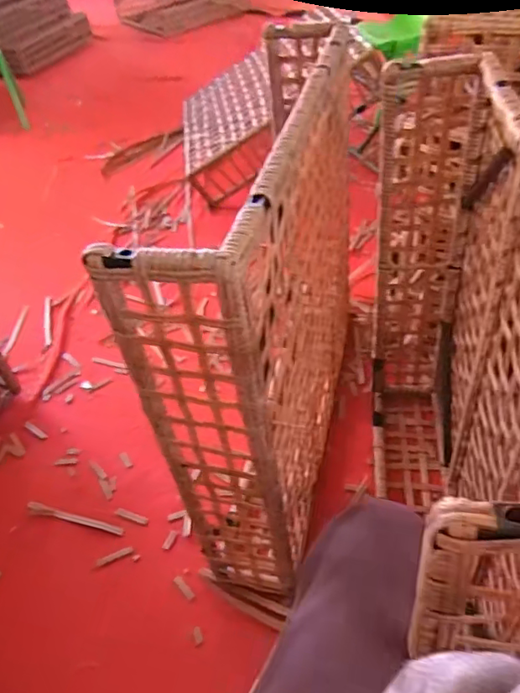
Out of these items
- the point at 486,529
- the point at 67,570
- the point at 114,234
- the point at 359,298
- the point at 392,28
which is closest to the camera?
the point at 486,529

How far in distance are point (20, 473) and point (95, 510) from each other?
0.636 ft

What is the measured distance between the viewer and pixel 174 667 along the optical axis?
0.820 m

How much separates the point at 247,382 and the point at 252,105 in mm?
1436

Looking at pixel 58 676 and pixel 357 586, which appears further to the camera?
pixel 58 676

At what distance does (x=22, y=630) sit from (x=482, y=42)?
1148 mm

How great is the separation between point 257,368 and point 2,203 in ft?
5.486

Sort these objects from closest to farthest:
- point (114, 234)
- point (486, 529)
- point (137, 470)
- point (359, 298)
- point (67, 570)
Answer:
point (486, 529)
point (67, 570)
point (137, 470)
point (359, 298)
point (114, 234)

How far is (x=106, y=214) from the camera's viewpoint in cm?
172.4

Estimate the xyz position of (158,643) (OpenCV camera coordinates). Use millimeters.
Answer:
(-156, 455, 832)

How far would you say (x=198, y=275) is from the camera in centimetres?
41.5

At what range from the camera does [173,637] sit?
837 mm

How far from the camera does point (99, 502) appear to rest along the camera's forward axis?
0.989 m

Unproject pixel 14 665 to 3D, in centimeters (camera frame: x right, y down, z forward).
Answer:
(-36.3, 47.3, 80.3)

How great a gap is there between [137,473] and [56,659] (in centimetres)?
31.9

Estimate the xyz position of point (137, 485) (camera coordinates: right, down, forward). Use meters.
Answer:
(-0.229, 0.258, 1.009)

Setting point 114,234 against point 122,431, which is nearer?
point 122,431

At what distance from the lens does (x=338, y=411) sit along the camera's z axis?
42.38 inches

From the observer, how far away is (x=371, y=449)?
3.287 feet

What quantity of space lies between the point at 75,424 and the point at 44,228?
83.3 centimetres

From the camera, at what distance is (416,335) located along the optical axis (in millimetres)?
1079

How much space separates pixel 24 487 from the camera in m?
1.035

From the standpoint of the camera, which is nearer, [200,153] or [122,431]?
[122,431]
